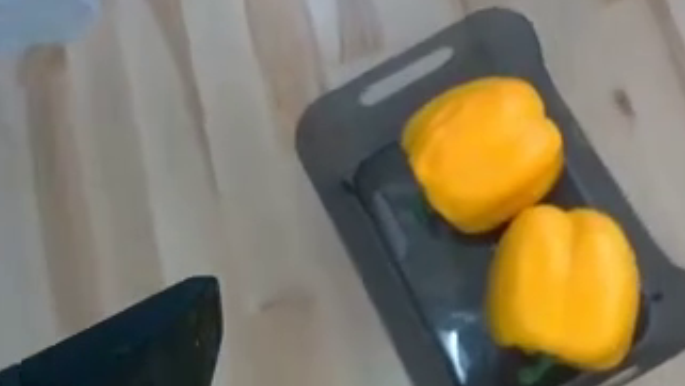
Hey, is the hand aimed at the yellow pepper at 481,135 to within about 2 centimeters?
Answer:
no
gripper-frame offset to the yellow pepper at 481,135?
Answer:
1.5 centimeters to the right, 3.8 centimeters down and 24.8 centimeters forward
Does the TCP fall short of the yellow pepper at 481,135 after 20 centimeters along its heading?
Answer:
yes
